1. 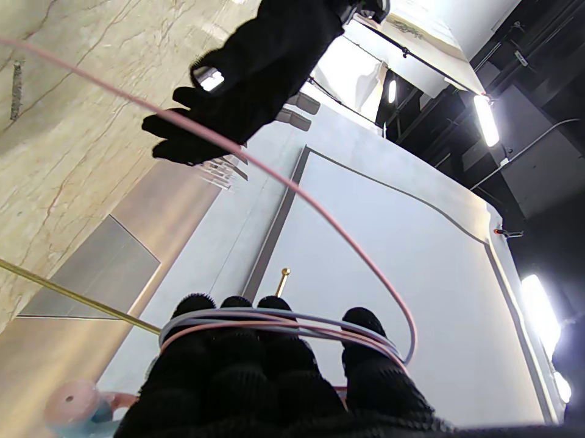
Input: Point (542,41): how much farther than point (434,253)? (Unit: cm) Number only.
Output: 275.6
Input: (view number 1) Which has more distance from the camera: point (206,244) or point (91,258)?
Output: point (206,244)
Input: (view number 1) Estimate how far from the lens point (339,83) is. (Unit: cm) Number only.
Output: 391.2
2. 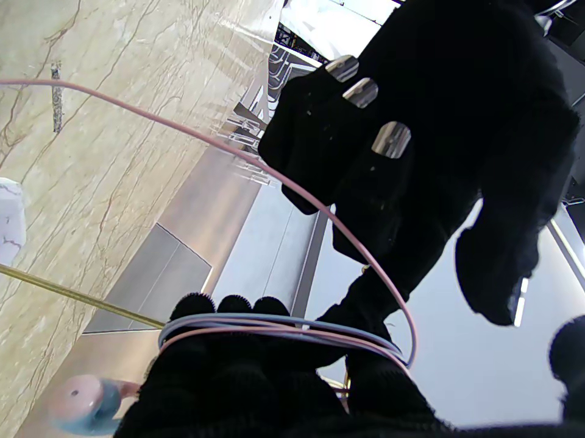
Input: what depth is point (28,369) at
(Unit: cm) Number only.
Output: 34.0
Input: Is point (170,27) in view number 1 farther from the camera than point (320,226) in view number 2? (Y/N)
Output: N.
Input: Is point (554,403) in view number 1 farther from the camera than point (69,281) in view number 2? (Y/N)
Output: Y.
